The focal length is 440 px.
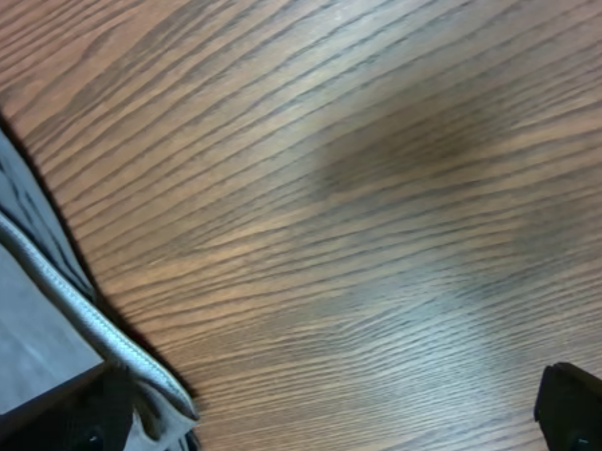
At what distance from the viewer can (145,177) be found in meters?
0.247

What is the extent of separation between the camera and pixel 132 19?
0.219m

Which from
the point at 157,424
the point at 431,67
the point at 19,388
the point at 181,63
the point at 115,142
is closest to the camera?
the point at 431,67

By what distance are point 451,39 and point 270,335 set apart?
188mm

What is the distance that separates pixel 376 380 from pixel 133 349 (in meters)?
0.155

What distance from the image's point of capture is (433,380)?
251mm

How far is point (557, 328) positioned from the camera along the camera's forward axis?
0.734 ft

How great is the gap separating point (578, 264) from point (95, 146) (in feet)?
0.864

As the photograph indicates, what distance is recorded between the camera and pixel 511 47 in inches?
7.29

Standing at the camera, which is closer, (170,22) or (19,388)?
(170,22)

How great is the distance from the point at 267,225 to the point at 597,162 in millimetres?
167

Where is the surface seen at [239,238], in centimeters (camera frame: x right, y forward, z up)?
(-3.4, 24.7, -0.7)

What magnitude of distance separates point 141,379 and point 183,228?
0.114 m

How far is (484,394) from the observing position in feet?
0.810

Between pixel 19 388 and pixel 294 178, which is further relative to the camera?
pixel 19 388

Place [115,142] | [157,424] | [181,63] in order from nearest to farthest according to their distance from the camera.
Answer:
[181,63], [115,142], [157,424]

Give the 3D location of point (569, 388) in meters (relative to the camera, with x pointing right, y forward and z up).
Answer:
(0.052, 0.080, -0.032)

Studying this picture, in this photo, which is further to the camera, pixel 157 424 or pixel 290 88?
pixel 157 424

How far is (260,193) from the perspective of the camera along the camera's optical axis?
23.5cm

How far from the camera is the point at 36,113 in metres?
0.248

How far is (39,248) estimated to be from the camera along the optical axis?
0.278 m

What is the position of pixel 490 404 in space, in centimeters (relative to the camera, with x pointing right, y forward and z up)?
(11.2, 24.9, -10.7)

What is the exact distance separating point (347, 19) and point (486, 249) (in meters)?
0.132
